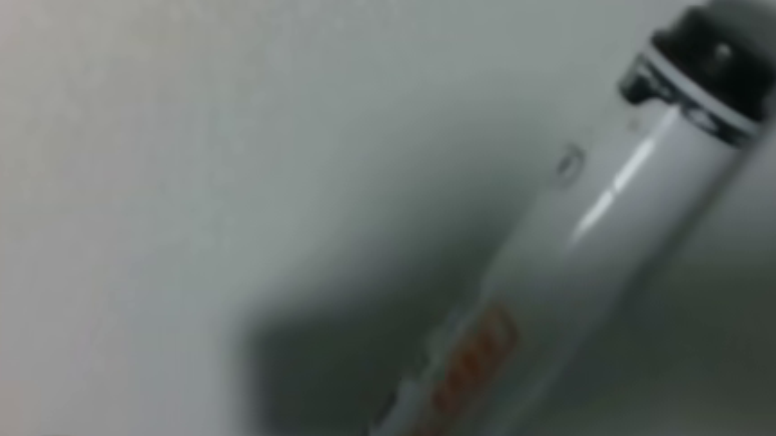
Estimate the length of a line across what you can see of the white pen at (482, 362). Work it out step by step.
Physical span ≈ 1.4 cm
Opposite edges: (439, 330), (534, 401)
Span in pixels = sqrt((534 - 439)^2 + (401 - 330)^2) = 119 px
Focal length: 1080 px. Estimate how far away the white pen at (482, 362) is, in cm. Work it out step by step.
Distance from the camera = focal length * physical span / span in pixels = 1080 * 1.4 / 119 = 12.7 cm
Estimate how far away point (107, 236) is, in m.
0.135
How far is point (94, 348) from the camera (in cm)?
14.0
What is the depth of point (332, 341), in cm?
13.9
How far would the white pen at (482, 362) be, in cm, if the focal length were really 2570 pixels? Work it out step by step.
Distance from the camera = focal length * physical span / span in pixels = 2570 * 1.4 / 119 = 30.2 cm
